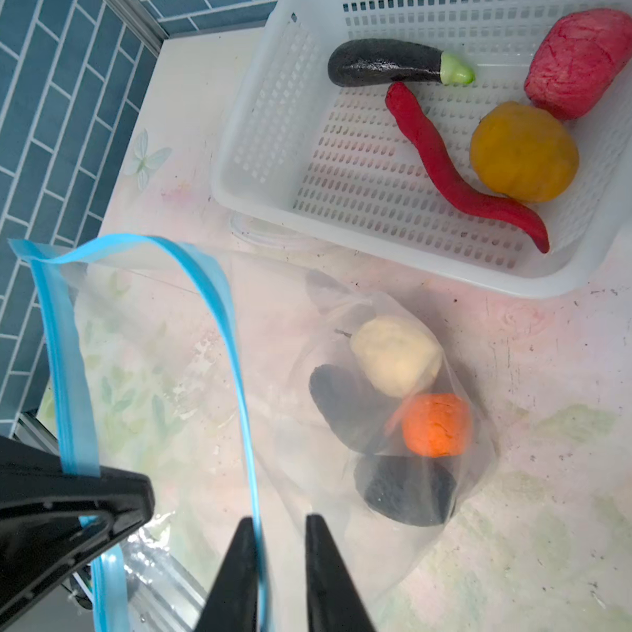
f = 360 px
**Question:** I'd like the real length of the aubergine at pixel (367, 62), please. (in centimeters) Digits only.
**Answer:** 14

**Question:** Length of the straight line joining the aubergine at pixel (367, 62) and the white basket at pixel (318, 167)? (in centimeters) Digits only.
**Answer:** 11

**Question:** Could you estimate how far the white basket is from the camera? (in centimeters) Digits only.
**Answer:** 45

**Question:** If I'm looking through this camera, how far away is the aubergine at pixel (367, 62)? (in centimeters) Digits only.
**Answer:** 39

